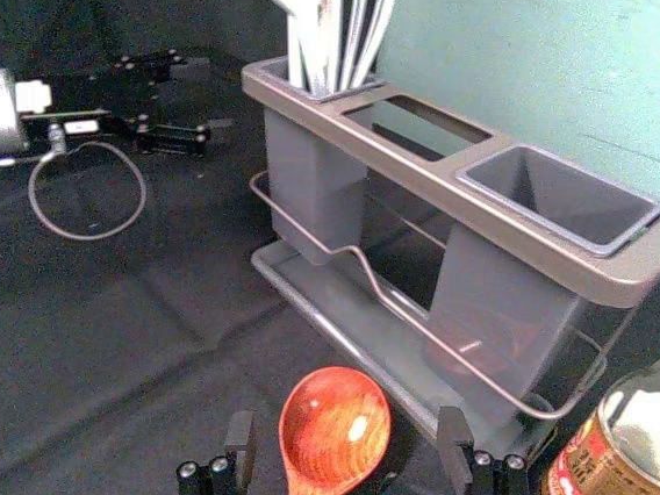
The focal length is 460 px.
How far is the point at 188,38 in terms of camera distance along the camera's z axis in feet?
2.537

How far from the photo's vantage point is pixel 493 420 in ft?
0.776

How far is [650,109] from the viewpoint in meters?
0.618

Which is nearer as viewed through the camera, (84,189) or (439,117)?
(439,117)

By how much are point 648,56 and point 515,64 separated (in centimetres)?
17.9

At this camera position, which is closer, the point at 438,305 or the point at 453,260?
the point at 453,260

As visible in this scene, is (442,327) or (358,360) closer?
(442,327)

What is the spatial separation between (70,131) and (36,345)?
0.156 m

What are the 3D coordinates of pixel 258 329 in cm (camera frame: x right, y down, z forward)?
(-5.2, 6.0, 33.1)

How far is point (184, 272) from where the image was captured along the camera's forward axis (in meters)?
0.371

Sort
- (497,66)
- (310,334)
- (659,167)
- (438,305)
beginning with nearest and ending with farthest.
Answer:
(438,305)
(310,334)
(659,167)
(497,66)

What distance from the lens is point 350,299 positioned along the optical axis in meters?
0.349

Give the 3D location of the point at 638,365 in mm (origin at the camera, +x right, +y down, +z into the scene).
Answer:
(215, 82, 322)

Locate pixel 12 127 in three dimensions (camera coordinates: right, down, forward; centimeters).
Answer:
(-22.2, -8.4, 31.1)

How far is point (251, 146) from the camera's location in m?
0.525

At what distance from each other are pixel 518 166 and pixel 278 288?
19.5cm

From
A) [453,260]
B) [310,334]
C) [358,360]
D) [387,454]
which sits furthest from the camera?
[310,334]

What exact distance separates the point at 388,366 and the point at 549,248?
6.70 inches

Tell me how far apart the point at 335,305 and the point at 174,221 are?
0.178m

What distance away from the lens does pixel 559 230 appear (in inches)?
6.29

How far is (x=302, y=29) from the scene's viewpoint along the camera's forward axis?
24.9 centimetres

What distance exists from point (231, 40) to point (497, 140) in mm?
725

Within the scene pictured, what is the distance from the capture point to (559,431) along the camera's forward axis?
0.934 feet
